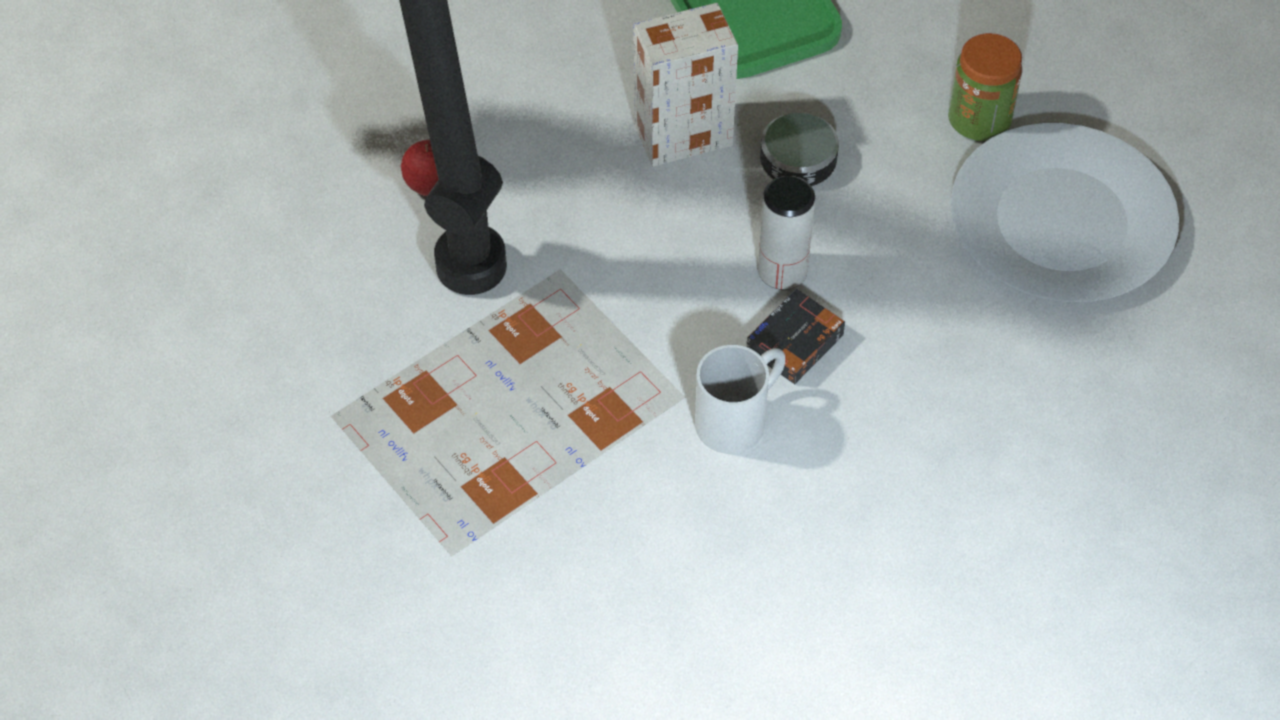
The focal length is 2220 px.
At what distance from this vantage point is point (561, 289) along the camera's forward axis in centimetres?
236.1

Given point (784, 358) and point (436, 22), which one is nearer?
point (436, 22)

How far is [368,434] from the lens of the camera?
88.94 inches

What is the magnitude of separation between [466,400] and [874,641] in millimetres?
487

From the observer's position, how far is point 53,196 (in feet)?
7.977

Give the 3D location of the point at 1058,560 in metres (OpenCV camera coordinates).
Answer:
(0.410, 0.196, 2.177)

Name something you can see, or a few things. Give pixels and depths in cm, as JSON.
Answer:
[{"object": "box", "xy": [684, 83], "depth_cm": 235.6}]

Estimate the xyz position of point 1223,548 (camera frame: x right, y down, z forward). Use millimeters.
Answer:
(573, 185, 2185)

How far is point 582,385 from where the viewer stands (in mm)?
2292

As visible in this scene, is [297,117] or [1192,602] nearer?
[1192,602]

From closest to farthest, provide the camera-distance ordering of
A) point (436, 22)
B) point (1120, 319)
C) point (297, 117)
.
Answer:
point (436, 22)
point (1120, 319)
point (297, 117)

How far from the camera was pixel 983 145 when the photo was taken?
8.026 ft

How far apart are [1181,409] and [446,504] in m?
0.755

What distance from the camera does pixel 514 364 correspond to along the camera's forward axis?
2.307 metres

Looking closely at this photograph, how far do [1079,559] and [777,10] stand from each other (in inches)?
30.40

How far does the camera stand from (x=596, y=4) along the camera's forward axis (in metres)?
2.590

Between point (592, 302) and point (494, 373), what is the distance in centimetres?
13.5

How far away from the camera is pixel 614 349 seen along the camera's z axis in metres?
2.317
